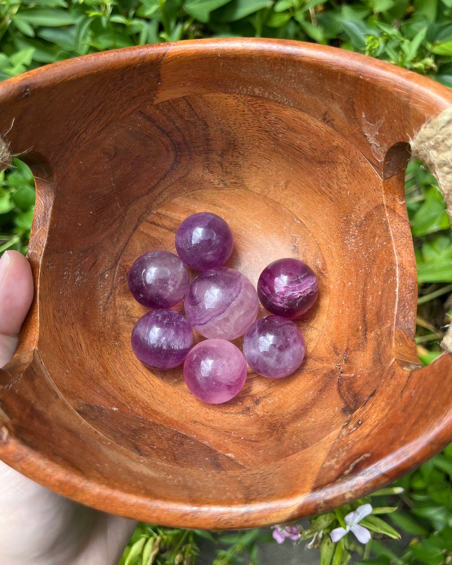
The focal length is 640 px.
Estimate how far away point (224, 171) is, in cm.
32.6
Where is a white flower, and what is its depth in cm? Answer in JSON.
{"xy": [354, 525], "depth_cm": 31.8}
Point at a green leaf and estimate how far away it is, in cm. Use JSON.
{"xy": [46, 17], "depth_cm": 34.6}
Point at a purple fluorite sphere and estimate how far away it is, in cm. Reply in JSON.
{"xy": [221, 303], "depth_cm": 30.1}
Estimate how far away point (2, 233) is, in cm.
36.7
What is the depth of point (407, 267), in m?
0.280
